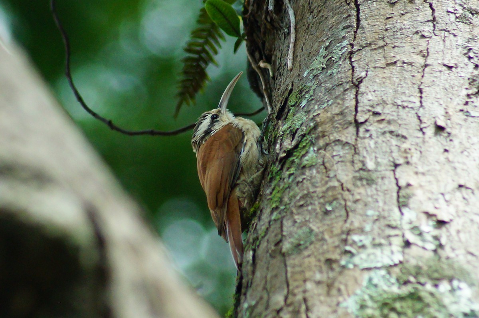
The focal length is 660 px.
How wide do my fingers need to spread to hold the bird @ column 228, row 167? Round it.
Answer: ~0.05 m
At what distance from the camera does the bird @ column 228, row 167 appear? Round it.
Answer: ~0.54 m
